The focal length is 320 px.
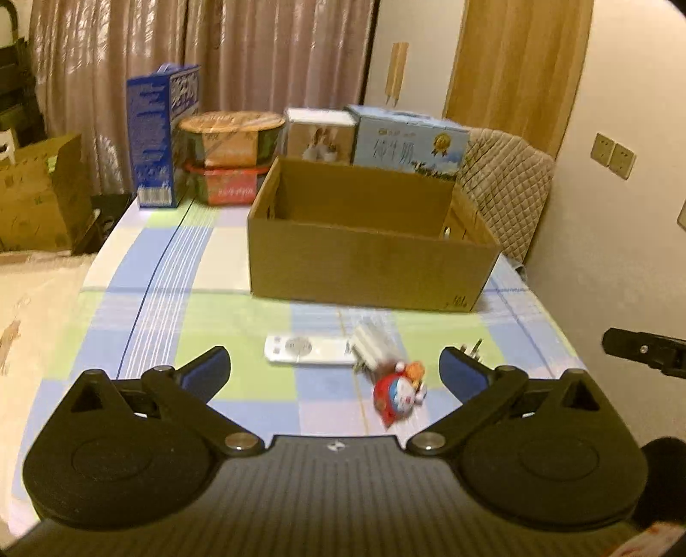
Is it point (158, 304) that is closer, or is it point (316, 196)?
point (158, 304)

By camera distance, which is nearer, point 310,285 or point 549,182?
point 310,285

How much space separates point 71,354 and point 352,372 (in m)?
0.37

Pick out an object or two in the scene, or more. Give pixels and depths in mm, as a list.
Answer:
- remote control [308, 349]: 369 mm
- counter [180, 274]: 456 mm
- open box [368, 274]: 414 mm

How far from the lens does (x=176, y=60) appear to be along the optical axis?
1.11 meters

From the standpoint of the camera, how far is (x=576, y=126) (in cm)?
76.1

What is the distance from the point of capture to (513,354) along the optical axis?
41.1cm

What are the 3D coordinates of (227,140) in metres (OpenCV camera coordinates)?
(-0.192, -0.235, 0.514)

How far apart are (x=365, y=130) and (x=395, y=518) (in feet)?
2.09

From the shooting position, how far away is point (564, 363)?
398 mm

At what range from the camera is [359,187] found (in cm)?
55.7

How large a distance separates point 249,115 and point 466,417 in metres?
0.65

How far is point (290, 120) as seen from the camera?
554mm

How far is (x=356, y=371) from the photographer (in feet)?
1.20

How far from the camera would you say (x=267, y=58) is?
4.017ft

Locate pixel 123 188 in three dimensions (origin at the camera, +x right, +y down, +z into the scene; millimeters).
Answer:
(-1189, -469, 1463)

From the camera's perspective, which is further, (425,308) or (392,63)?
(392,63)

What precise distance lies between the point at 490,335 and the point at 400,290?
6.36 inches
